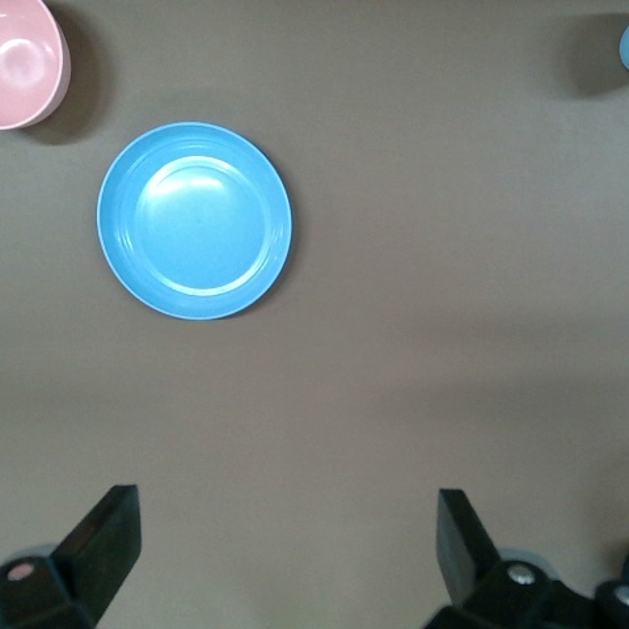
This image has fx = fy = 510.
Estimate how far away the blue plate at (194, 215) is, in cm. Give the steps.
Actual span ≈ 19.8 cm
Edges: (194, 123), (194, 319)
Span in pixels = 319 − 123 = 196 px
Distance = focal length × actual span / span in pixels = 510 × 19.8 / 196 = 51.5 cm
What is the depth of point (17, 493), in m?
0.600
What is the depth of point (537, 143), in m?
0.519
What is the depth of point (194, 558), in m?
0.616
